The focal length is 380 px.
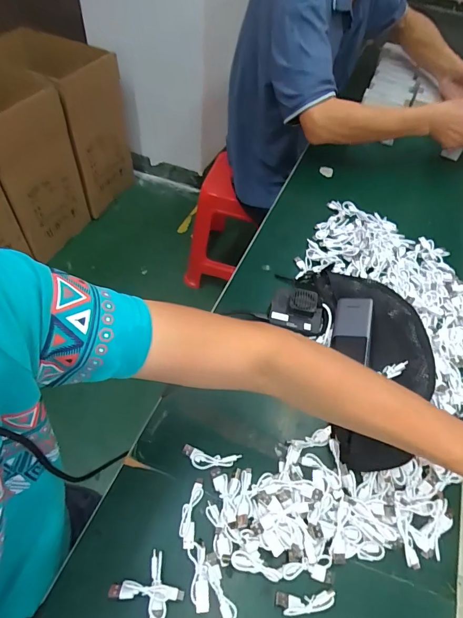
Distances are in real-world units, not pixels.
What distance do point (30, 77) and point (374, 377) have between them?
1.377 metres

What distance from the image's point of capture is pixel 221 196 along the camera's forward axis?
1211 millimetres

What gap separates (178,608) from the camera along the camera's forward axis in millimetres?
390

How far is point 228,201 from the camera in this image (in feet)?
3.906

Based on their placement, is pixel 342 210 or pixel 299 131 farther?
pixel 299 131

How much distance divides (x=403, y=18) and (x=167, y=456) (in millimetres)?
1162

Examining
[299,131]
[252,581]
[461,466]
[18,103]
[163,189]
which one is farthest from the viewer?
[163,189]

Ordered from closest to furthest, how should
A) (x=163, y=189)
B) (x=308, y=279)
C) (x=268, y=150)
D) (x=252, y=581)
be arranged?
(x=252, y=581) → (x=308, y=279) → (x=268, y=150) → (x=163, y=189)

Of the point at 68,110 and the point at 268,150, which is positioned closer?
the point at 268,150

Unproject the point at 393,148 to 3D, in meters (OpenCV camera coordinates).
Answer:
(0.397, -0.394, 0.938)

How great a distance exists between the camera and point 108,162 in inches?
60.66

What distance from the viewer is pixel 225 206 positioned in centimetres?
120.8

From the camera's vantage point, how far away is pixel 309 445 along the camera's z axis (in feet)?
1.639

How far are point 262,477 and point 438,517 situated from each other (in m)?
0.208

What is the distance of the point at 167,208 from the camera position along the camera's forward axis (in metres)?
1.705

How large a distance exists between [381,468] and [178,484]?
243 millimetres

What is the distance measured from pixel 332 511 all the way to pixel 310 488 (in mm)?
37

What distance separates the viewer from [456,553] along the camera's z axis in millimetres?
435

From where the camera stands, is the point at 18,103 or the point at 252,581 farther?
the point at 18,103

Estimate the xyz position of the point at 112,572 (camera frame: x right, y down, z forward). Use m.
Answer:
(-0.127, 0.281, 0.408)

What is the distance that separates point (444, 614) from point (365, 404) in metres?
0.262

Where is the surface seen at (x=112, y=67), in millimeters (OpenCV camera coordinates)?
(-402, -818, 1296)

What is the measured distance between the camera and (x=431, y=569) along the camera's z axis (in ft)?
1.390
